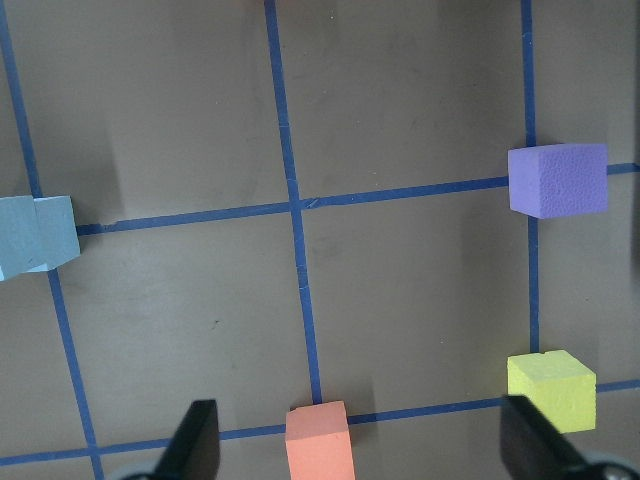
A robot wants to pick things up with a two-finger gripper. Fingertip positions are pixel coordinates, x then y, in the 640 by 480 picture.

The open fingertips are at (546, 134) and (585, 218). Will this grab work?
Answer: Yes

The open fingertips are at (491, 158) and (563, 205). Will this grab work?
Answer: No

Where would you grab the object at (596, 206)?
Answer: [[548, 136], [549, 221]]

